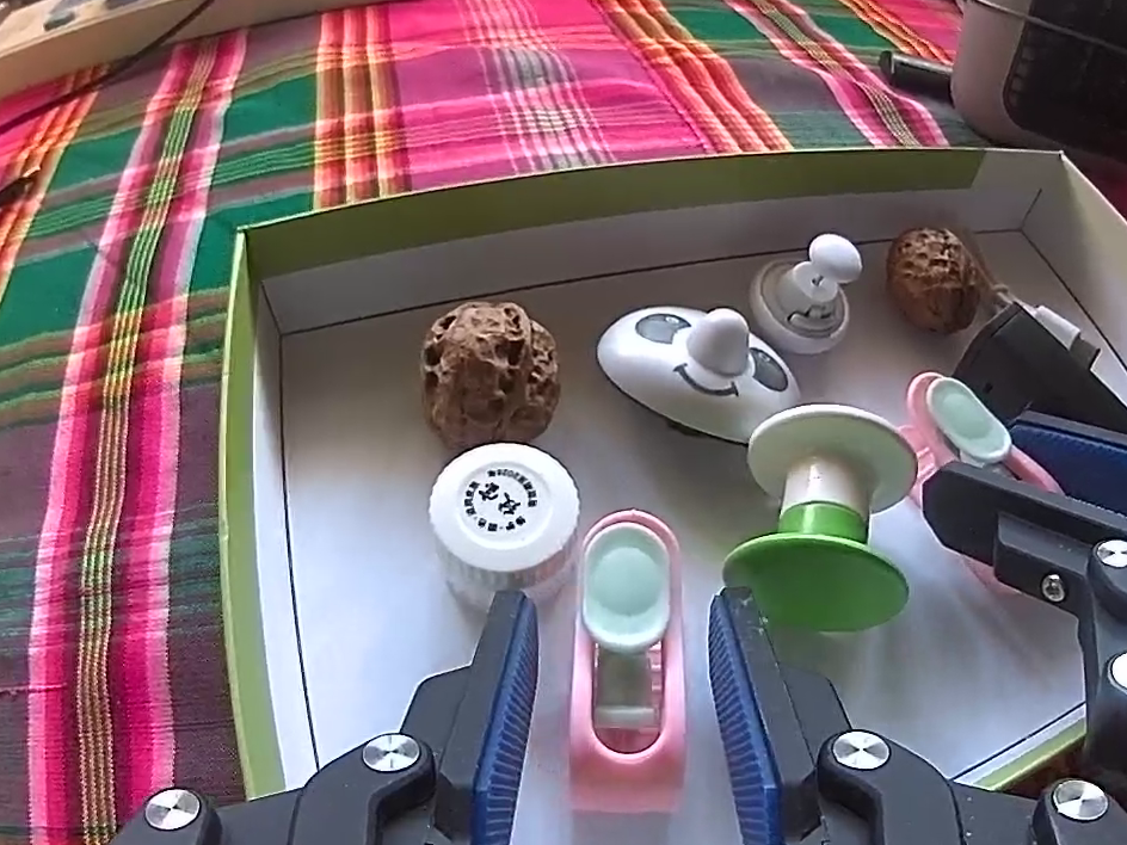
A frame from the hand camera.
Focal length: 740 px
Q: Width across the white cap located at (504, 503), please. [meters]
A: About 0.026 m, judging by the image.
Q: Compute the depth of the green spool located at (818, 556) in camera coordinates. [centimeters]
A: 11.4 cm, roughly.
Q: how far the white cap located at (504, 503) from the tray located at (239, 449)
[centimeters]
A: roughly 4.8 cm
